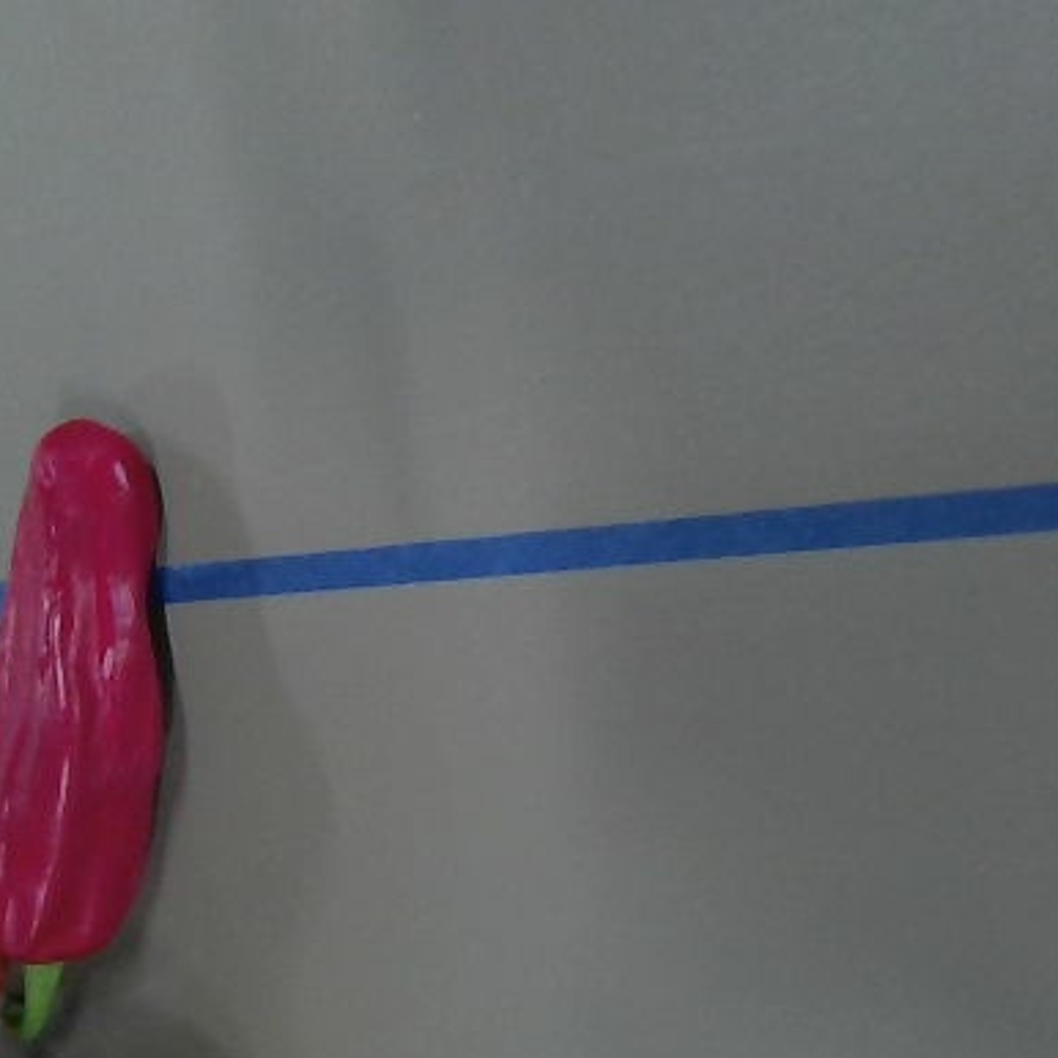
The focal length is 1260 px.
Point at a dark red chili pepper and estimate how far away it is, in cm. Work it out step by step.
Position in the image: (75, 700)
Edges: (53, 963), (104, 425)
Size in the image = √((104 - 53)² + (963 - 425)²) = 540 px
Real size ≈ 13.6 cm
Depth = focal length · real size / size in the image = 1260 · 13.6 / 540 = 31.7 cm
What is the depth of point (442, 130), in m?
0.282
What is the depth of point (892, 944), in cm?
28.7
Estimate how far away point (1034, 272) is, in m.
0.252
